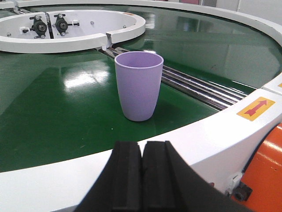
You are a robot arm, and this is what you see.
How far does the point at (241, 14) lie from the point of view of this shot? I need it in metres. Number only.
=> 1.103
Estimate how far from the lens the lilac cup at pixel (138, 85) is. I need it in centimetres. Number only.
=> 32.5
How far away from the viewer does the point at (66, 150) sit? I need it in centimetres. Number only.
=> 31.4
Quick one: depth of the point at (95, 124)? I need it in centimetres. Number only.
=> 36.6
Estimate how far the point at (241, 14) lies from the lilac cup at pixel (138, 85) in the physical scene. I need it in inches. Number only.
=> 39.8
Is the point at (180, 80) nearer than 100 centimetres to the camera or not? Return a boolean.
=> true
